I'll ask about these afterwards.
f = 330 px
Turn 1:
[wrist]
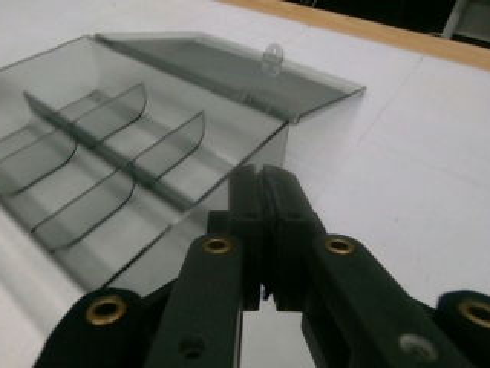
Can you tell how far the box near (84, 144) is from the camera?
Roughly 20.8 cm

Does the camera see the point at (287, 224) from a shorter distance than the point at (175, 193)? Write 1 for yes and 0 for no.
1

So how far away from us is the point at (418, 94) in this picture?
Roughly 27.2 cm

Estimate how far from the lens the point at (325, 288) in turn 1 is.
Roughly 6.1 cm

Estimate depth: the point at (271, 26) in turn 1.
Roughly 36.3 cm

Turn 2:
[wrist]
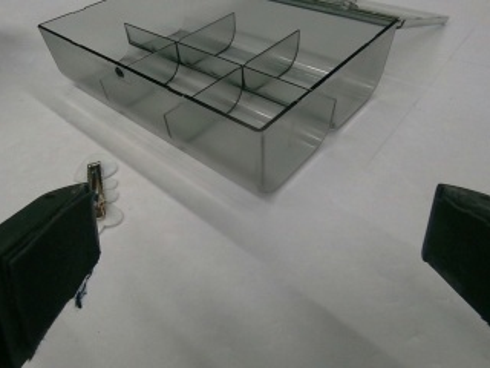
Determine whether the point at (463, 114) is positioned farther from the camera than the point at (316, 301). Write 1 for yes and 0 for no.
1

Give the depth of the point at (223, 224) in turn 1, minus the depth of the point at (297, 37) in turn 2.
-14.2 cm

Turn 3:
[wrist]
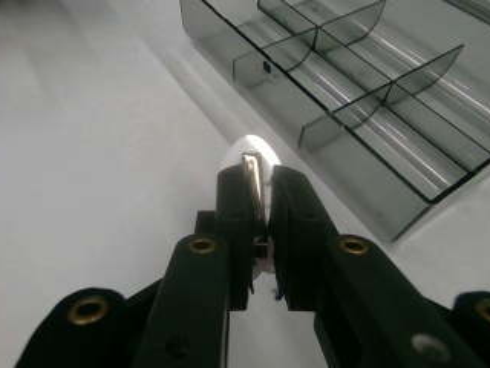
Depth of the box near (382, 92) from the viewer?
Roughly 17.5 cm

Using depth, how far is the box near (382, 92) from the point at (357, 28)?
Roughly 7.4 cm

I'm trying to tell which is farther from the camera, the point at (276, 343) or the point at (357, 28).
The point at (357, 28)

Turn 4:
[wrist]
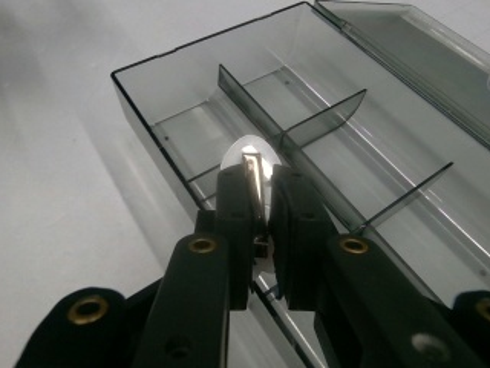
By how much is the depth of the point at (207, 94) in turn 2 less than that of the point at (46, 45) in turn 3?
4.5 cm

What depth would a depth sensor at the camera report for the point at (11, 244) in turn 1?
Roughly 17.2 cm

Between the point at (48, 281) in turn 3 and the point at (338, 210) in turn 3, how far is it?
Roughly 13.4 cm

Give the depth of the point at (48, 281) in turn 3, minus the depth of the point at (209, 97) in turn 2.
-4.5 cm

